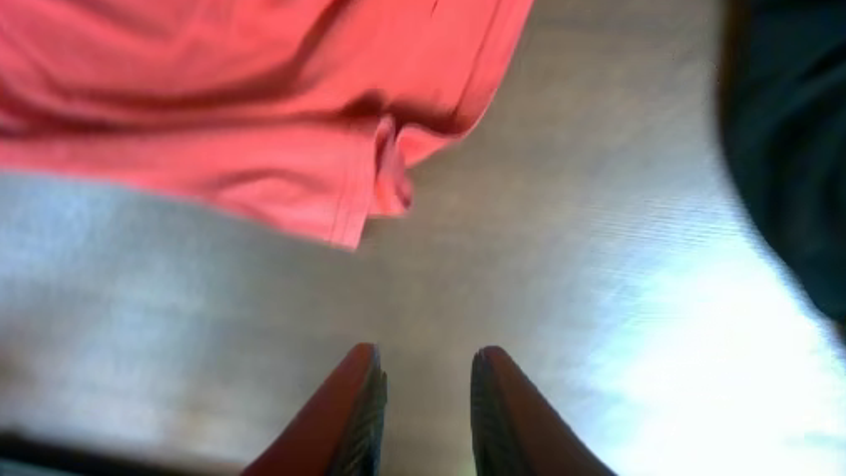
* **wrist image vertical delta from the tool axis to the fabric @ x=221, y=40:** 2 cm up
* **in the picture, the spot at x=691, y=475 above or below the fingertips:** below
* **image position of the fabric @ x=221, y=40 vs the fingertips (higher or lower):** higher
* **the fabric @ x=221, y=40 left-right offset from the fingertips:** 11 cm left
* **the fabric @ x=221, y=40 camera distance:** 28 cm
